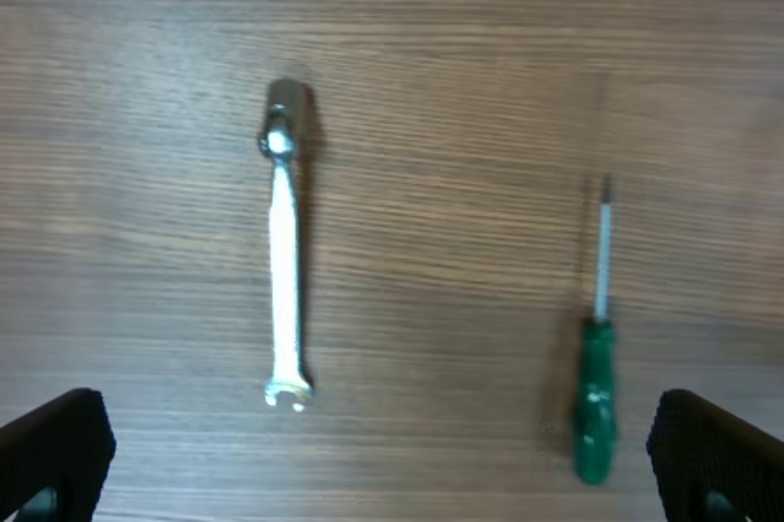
Q1. Measure how far the screwdriver is from the gripper's fingertips. Give it in mm.
A1. Distance from the claw tips to the screwdriver is estimated at 185 mm.

